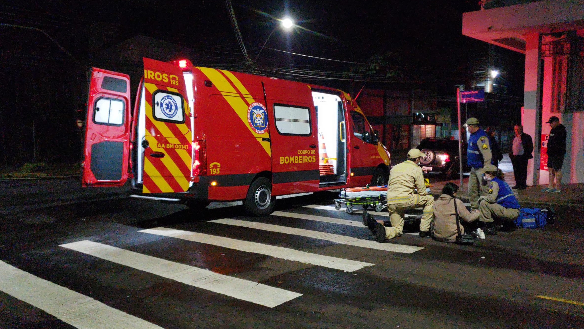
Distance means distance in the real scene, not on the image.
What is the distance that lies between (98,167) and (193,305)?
17.0 feet

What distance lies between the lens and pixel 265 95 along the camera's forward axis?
9283 millimetres

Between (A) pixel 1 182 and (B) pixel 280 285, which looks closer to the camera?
(B) pixel 280 285

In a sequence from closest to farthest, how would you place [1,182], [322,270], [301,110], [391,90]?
[322,270], [301,110], [1,182], [391,90]

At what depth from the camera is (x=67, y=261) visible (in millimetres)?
6067

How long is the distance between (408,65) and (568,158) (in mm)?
21060

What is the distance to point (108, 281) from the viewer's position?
5250 mm

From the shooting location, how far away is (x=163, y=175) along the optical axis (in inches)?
306

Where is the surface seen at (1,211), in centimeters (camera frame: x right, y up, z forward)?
(-656, -106, 1011)

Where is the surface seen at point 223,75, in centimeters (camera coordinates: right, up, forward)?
(-132, 170, 863)

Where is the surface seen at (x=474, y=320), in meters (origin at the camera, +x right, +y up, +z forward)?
(1.63, -1.39, 4.03)

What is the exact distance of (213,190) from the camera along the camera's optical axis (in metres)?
8.26

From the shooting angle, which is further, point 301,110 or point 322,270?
point 301,110

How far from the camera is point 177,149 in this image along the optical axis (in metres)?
7.94

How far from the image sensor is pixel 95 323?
4062mm

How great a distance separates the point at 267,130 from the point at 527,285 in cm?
566

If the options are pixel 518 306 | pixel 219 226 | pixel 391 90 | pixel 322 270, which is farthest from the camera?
pixel 391 90

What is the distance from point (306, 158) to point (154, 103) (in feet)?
12.4

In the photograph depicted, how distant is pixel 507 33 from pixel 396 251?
1054cm

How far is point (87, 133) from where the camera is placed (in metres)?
8.46

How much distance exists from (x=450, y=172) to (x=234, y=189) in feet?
36.7

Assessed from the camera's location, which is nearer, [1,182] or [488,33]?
[488,33]

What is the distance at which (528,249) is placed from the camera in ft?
21.8
